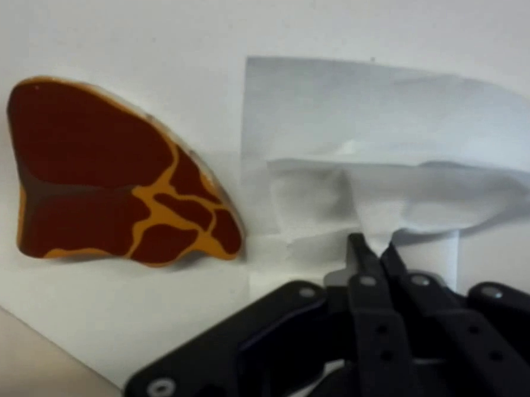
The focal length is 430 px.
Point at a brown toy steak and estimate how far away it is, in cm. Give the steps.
Pixel: (90, 165)
Endpoints: (17, 165), (216, 181)
Size in the image = √((216 - 17)² + (181 - 165)²) = 200 px
Physical size ≈ 6.9 cm
Depth = focal length · physical size / size in the image = 430 · 6.9 / 200 = 14.8 cm
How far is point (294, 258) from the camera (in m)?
0.172
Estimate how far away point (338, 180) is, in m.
0.157
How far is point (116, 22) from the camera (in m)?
0.151
